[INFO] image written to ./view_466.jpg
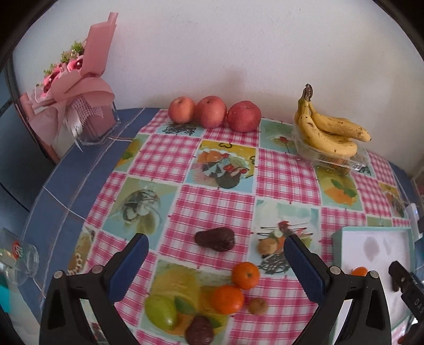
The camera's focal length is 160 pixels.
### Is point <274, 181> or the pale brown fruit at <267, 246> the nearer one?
pale brown fruit at <267, 246>

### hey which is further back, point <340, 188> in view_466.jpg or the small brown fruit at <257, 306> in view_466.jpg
point <340, 188> in view_466.jpg

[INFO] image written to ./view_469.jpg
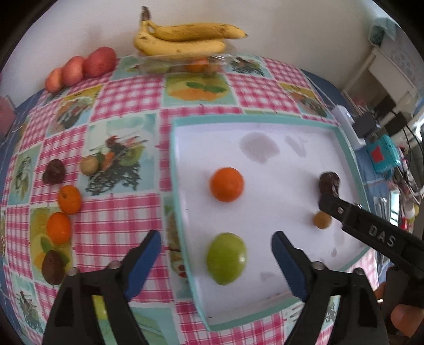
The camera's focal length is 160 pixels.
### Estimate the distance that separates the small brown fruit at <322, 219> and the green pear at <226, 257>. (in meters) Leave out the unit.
0.135

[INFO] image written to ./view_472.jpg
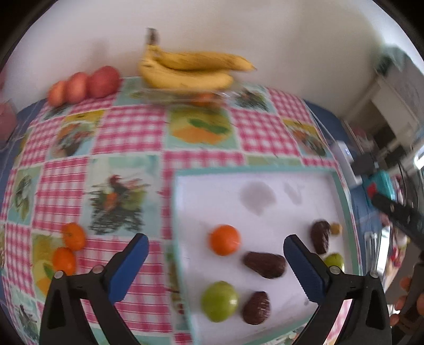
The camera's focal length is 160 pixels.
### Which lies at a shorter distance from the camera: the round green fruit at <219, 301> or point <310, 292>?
point <310, 292>

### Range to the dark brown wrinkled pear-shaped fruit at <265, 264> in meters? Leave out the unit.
0.168

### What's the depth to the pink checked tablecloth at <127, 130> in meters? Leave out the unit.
0.232

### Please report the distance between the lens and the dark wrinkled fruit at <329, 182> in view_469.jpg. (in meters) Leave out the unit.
0.182

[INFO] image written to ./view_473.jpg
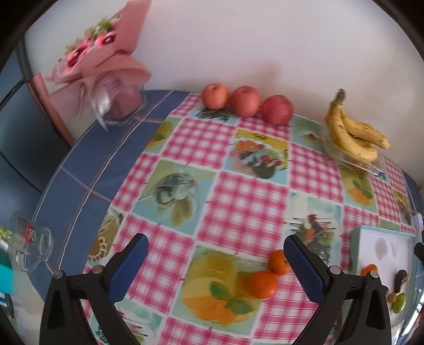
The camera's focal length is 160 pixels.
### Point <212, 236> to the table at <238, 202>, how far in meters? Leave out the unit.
0.069

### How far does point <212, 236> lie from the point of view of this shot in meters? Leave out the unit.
0.231

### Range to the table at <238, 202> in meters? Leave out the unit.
0.257

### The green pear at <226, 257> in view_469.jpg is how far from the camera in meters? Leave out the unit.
0.133

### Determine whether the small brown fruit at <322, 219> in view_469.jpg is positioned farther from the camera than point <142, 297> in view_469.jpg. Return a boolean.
True

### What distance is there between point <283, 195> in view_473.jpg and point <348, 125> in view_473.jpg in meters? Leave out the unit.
0.226

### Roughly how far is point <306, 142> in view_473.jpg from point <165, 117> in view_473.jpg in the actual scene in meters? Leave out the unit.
0.349

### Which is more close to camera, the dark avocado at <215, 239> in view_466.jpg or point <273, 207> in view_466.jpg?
dark avocado at <215, 239> in view_466.jpg

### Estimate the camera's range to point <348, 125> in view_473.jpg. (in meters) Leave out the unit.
0.243

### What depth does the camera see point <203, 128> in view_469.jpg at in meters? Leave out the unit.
0.201

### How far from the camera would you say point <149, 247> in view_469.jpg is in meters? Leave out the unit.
0.087

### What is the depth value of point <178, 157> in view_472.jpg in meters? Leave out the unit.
0.229

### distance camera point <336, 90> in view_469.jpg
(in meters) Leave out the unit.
0.380

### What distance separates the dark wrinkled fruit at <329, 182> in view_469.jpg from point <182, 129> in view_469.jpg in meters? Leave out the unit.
0.208

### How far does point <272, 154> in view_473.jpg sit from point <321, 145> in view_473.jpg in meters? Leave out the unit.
0.150

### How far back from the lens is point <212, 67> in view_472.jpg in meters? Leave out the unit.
0.240

